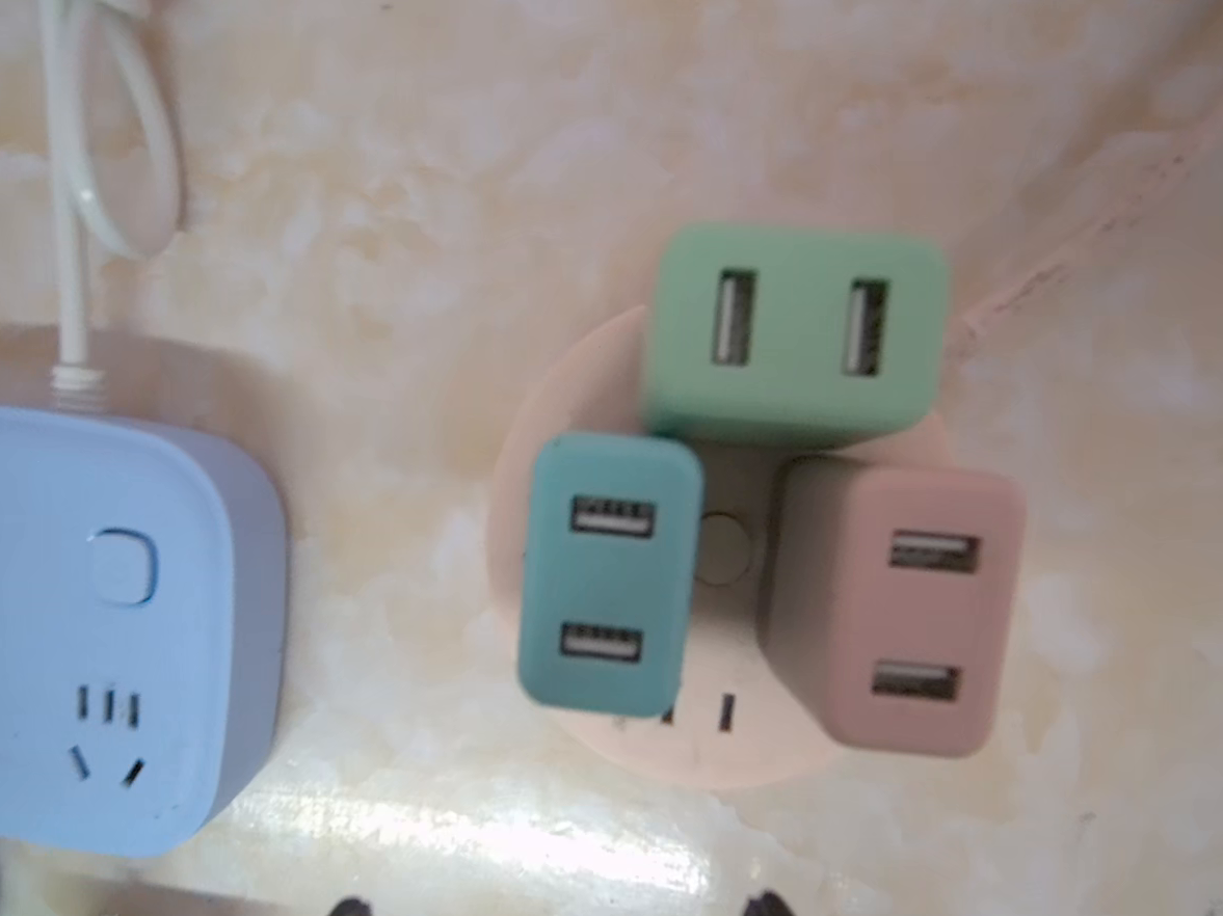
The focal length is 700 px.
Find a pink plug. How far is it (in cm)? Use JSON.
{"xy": [896, 609], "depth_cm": 10.1}
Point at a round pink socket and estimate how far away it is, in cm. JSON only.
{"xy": [707, 754], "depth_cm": 15.2}
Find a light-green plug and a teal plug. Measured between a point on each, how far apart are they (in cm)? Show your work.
Light-green plug: pixel (792, 333), depth ≈ 9.7 cm
Teal plug: pixel (610, 574), depth ≈ 10.4 cm
Offset across the image ≈ 4.0 cm
Depth offset = 10.4 − 9.7 = 0.7 cm
Straight-line distance = √(offset across the image² + depth offset²) = √(4.0² + 0.7²) = 4.1 cm
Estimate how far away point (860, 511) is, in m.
0.10
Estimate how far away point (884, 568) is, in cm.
10.0
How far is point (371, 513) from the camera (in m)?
0.18
